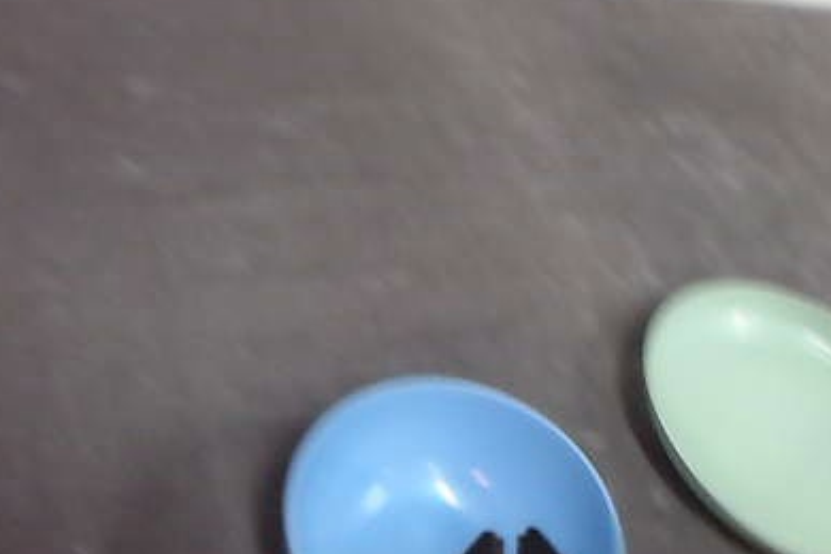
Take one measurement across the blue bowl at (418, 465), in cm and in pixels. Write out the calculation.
Actual size ≈ 13.6 cm
Edge pixels: (283, 516), (621, 535)
Apparent size = √((621 - 283)² + (535 - 516)²) = 339 px
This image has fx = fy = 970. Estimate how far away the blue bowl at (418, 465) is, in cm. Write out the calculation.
Depth = focal length × actual size / apparent size = 970 × 13.6 / 339 = 38.9 cm
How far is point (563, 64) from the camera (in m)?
0.744
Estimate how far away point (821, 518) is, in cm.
51.6
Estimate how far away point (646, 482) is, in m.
0.495
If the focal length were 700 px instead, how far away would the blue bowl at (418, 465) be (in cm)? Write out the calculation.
Depth = focal length × actual size / apparent size = 700 × 13.6 / 339 = 28.1 cm
